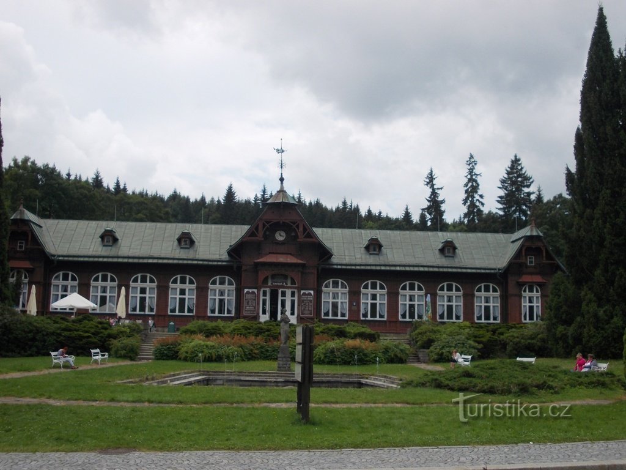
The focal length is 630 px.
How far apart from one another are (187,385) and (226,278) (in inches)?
820

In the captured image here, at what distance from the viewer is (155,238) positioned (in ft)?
134

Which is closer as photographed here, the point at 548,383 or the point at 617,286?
the point at 548,383

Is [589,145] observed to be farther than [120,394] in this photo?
Yes

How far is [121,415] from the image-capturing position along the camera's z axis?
12695 mm

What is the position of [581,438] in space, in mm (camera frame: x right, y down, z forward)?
(4774, 3612, 11109)

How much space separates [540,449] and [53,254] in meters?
34.6

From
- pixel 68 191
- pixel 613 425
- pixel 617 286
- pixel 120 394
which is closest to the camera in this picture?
pixel 613 425

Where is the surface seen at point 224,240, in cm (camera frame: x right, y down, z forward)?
(-584, 34, 4131)

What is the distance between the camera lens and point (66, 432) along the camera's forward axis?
11.0 metres

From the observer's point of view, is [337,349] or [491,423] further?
[337,349]

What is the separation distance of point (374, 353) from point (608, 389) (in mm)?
11605

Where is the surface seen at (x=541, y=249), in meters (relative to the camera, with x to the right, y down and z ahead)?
(14.63, 0.96, 39.97)

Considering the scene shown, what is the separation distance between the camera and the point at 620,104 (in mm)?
28578

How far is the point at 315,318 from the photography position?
126ft

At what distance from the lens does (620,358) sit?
26.5 metres

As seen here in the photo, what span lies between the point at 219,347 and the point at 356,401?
1341 centimetres

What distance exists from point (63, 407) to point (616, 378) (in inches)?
615

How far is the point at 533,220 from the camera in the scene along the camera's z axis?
40.1m

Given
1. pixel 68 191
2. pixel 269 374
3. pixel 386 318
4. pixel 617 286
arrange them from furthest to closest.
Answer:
1. pixel 68 191
2. pixel 386 318
3. pixel 617 286
4. pixel 269 374

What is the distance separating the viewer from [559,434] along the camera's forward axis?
11.4m

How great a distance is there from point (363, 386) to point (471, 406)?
760 cm

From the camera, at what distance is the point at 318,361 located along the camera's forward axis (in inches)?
1095
